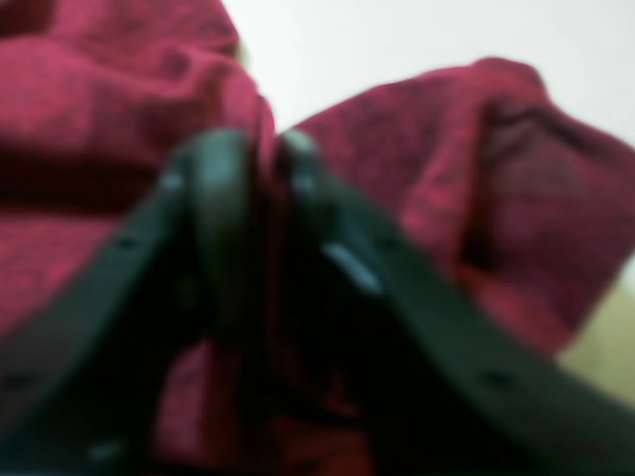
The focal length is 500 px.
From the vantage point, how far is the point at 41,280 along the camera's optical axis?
4.59 inches

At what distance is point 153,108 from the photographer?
119 millimetres

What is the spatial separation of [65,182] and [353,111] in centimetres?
7.5

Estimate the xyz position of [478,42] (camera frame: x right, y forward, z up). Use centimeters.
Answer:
(4.7, 15.2, 5.8)

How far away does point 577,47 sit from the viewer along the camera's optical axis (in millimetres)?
154

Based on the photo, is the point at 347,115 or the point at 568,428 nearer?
the point at 568,428

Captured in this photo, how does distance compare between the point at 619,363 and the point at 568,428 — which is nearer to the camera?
the point at 568,428

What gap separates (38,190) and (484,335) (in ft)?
0.360

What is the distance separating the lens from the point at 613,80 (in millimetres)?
151

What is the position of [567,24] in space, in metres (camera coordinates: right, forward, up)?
(0.075, 0.156, 0.065)

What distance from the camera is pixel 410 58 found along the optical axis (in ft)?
0.487

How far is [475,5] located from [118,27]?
107mm

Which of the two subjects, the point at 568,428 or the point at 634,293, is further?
the point at 634,293

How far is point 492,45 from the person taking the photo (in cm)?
15.2

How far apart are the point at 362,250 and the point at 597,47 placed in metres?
0.119

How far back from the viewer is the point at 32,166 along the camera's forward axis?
0.117 meters

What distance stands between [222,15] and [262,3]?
17 millimetres

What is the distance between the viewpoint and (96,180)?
4.71 inches

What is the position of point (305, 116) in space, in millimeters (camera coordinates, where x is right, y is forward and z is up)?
(-4, 140, 34)

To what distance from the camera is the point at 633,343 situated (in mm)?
132
